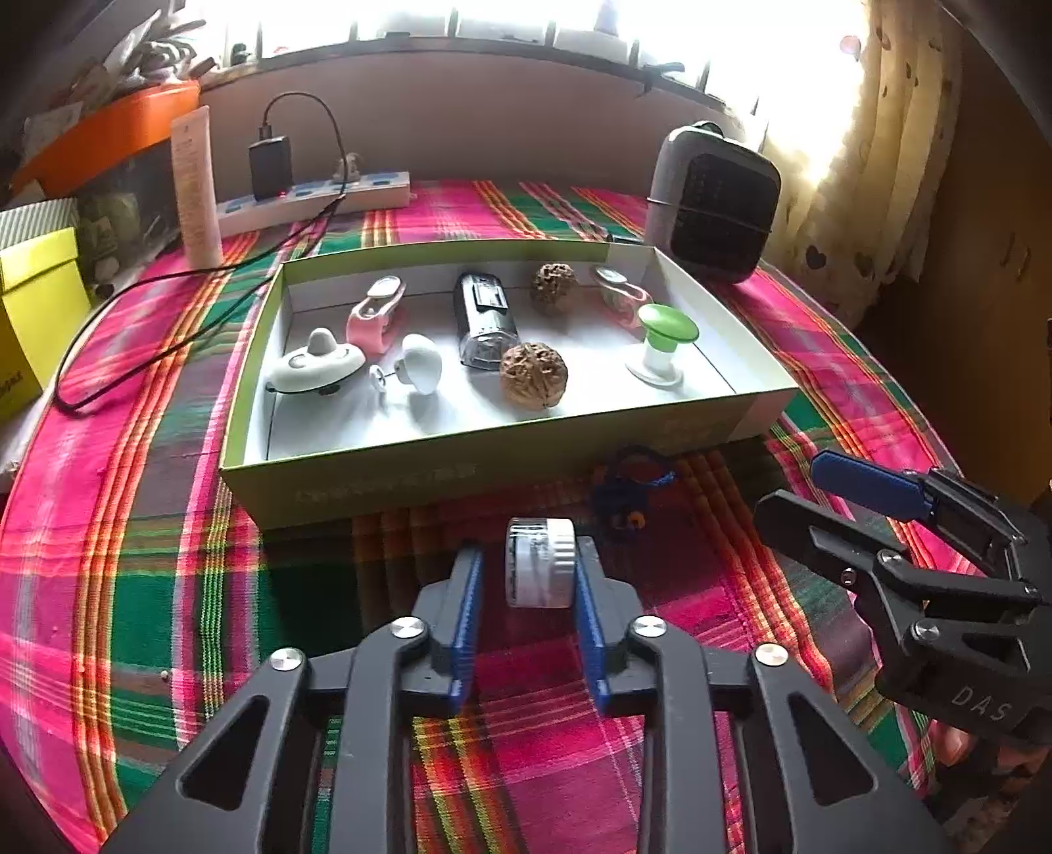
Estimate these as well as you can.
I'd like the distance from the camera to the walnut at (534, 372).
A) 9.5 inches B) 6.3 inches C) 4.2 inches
B) 6.3 inches
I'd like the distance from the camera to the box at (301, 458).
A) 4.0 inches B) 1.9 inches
A) 4.0 inches
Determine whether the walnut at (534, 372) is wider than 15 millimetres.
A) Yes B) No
A) Yes
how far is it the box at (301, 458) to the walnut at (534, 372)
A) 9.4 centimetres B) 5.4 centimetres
A) 9.4 centimetres
